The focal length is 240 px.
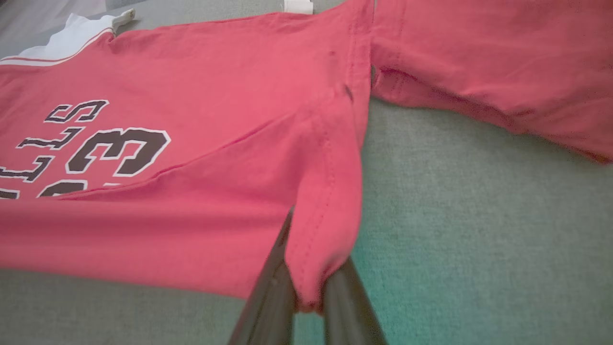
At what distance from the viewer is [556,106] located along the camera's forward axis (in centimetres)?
11.7

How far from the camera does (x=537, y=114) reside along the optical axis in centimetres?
12.2

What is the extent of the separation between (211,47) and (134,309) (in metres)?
0.218

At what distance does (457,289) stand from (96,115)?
0.289 meters

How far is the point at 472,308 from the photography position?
4.73 inches

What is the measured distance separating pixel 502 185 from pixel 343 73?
0.398 feet

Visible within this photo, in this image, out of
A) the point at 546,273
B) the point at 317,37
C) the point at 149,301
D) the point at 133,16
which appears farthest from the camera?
the point at 133,16

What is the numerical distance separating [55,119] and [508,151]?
353mm

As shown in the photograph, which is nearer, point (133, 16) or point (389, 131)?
point (389, 131)

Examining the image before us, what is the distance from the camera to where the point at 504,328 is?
11.6 centimetres

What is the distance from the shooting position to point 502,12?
13.3cm

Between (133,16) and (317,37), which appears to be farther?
(133,16)

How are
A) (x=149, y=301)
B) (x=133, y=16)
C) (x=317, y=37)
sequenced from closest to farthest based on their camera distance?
(x=149, y=301) → (x=317, y=37) → (x=133, y=16)

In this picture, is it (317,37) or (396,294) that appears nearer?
(396,294)

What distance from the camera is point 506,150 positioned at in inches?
5.62

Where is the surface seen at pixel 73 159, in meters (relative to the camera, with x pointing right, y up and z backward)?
(-0.175, 0.024, -0.171)

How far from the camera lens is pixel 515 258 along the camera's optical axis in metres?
0.124

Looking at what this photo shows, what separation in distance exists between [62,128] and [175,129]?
0.378 ft

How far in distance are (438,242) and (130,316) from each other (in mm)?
187

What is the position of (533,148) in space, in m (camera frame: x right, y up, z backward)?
(0.140, 0.026, -0.140)

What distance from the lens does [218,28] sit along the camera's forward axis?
0.224 meters

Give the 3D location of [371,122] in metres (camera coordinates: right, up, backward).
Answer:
(0.044, 0.047, -0.161)

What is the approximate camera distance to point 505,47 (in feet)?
0.419
